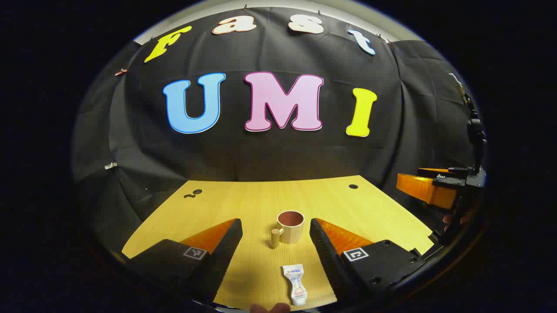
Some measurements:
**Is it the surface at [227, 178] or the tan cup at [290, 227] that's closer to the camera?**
tan cup at [290, 227]

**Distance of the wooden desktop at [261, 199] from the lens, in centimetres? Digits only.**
59.4

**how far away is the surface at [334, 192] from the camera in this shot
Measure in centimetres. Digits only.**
63.3

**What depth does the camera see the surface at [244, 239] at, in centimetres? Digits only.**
36.2

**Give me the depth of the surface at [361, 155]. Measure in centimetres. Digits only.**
73.0

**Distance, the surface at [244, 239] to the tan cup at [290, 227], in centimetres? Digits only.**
16.9

